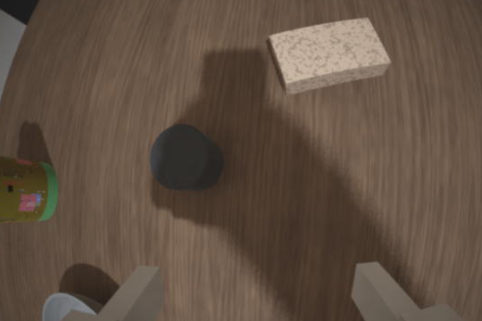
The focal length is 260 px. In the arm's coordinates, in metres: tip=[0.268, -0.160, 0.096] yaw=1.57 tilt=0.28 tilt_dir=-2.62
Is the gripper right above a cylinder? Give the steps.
Cylinder: at (186, 159)
Where the gripper would land: (271, 253)
Offset right in the image ≈ -0.051 m
Offset up in the image ≈ 0.067 m
Image right, in the arm's axes = (cos(yaw), sin(yaw)) = (cos(1.57), sin(1.57)) = (0.001, 1.000)
Image up, in the arm's axes = (-sin(yaw), cos(yaw)) = (-1.000, 0.001)
Move = offset right * image right + offset up * image up = -0.051 * (0.001, 1.000) + 0.067 * (-1.000, 0.001) = (-0.067, -0.051) m
New position = tip + move = (0.268, -0.160) + (-0.067, -0.051) = (0.201, -0.211) m
Length of the move = sqrt((-0.067)^2 + (-0.051)^2) = 0.084 m
Lined up (within 0.02 m)? 0.084 >= 0.02, so no
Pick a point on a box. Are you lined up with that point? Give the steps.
Box: at (328, 54)
Where the gripper would land: (271, 253)
Offset right in the image ≈ 0.046 m
Offset up in the image ≈ 0.144 m
Image right, in the arm's axes = (cos(yaw), sin(yaw)) = (cos(1.57), sin(1.57)) = (0.001, 1.000)
Image up, in the arm's axes = (-sin(yaw), cos(yaw)) = (-1.000, 0.001)
Move = offset right * image right + offset up * image up = 0.046 * (0.001, 1.000) + 0.144 * (-1.000, 0.001) = (-0.144, 0.046) m
New position = tip + move = (0.268, -0.160) + (-0.144, 0.046) = (0.124, -0.114) m
Length of the move = sqrt((-0.144)^2 + 0.046^2) = 0.151 m
Lined up (within 0.02 m)? 0.151 >= 0.02, so no
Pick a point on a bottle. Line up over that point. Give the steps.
Bottle: at (12, 189)
Where the gripper would land: (271, 253)
Offset right in the image ≈ -0.231 m
Offset up in the image ≈ 0.050 m
Image right, in the arm's axes = (cos(yaw), sin(yaw)) = (cos(1.57), sin(1.57)) = (0.001, 1.000)
Image up, in the arm's axes = (-sin(yaw), cos(yaw)) = (-1.000, 0.001)
Move = offset right * image right + offset up * image up = -0.231 * (0.001, 1.000) + 0.050 * (-1.000, 0.001) = (-0.050, -0.231) m
New position = tip + move = (0.268, -0.160) + (-0.050, -0.231) = (0.218, -0.391) m
Length of the move = sqrt((-0.050)^2 + (-0.231)^2) = 0.236 m
Lined up before moving (within 0.02 m)? 0.236 >= 0.02, so no
